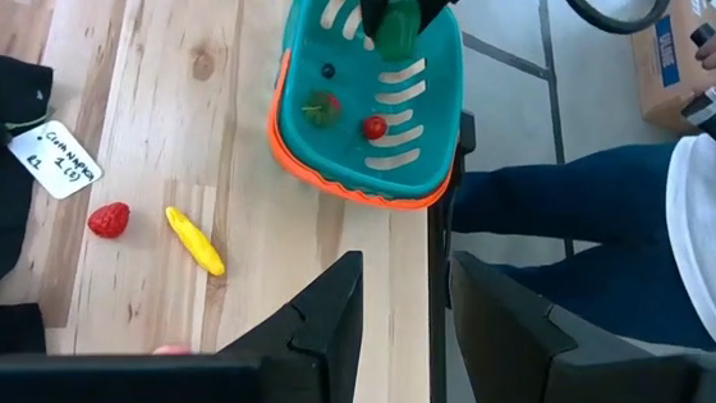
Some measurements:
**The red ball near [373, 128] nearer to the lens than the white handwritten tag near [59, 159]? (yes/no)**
no

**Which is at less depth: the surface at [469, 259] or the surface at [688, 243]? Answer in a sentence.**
Out of the surface at [469, 259] and the surface at [688, 243], closest to the camera is the surface at [469, 259].

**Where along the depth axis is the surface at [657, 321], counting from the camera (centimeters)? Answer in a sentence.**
The depth at the surface at [657, 321] is 64.6 cm.

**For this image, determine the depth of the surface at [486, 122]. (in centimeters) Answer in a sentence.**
In this image, the depth of the surface at [486, 122] is roughly 183.4 cm.

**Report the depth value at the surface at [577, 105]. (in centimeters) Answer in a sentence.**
The range from the camera to the surface at [577, 105] is 225.0 cm.

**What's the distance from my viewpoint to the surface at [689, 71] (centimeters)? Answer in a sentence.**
The camera sees the surface at [689, 71] at a depth of 246.0 cm.

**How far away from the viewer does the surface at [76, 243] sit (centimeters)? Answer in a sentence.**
The camera is separated from the surface at [76, 243] by 30.3 cm.

